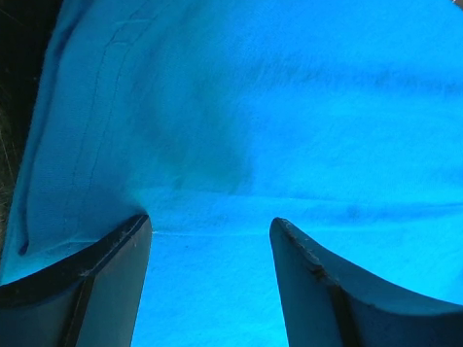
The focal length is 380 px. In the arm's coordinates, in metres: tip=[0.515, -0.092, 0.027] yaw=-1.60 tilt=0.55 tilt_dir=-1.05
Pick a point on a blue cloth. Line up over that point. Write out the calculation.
Blue cloth: pixel (233, 85)
Where the gripper would land: (195, 208)
Error right in the image ≈ 0.017 m
Error up in the image ≈ 0.051 m
Image right, in the arm's axes = (cos(yaw), sin(yaw)) = (cos(-1.60), sin(-1.60)) = (-0.029, -1.000)
Image up, in the arm's axes = (-sin(yaw), cos(yaw)) = (1.000, -0.029)
Move = error right × image right + error up × image up = 0.017 × (-0.029, -1.000) + 0.051 × (1.000, -0.029) = (0.051, -0.018) m
Target = tip + move = (0.515, -0.092) + (0.051, -0.018) = (0.566, -0.110) m
Length of the move = √(0.051² + (-0.018)²) = 0.054 m
Lined up to begin with (within 0.02 m)? 0.054 ≥ 0.02, so no
